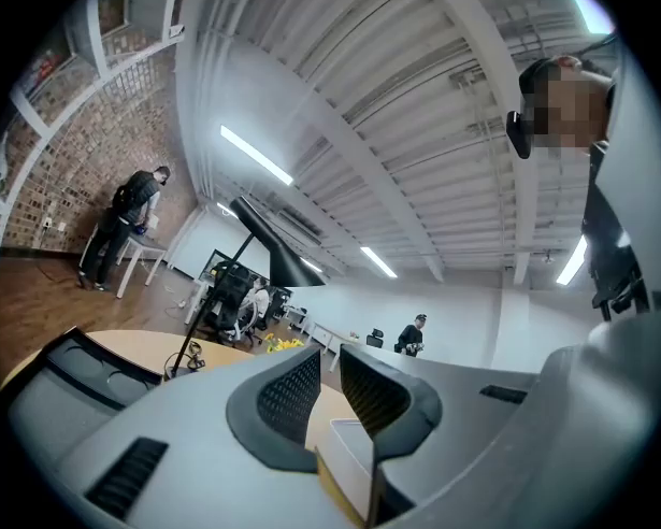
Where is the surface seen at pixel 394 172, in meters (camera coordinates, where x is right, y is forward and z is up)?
(0.868, 1.921, 1.240)

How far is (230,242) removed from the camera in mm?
4747

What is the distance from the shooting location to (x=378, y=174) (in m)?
1.920

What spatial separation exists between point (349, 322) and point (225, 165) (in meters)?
5.121

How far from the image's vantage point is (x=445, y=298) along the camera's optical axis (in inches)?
121.86

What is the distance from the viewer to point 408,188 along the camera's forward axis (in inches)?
80.94

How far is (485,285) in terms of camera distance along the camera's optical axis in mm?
2588

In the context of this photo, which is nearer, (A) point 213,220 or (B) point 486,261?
(B) point 486,261

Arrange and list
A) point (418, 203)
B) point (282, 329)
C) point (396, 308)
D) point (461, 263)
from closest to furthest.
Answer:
point (418, 203)
point (461, 263)
point (396, 308)
point (282, 329)

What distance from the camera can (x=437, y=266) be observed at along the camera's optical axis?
3.114m

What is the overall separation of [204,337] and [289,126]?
3068 millimetres

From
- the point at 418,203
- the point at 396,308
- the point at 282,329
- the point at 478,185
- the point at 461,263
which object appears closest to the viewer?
the point at 478,185

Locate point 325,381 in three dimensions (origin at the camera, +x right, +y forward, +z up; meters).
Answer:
(-0.098, 2.433, -1.977)

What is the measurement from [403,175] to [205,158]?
3692 mm

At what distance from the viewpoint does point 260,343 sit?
2.854 m

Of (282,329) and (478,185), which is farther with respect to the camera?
(282,329)

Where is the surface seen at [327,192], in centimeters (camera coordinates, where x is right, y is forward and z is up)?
(-6.4, 289.4, 134.4)

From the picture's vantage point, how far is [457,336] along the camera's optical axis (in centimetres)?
258.2

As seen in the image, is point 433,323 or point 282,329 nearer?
point 433,323

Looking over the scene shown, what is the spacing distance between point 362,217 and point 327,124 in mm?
1907

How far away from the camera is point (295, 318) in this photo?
5615 millimetres

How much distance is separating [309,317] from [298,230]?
3.123 meters

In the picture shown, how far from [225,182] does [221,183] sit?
87mm
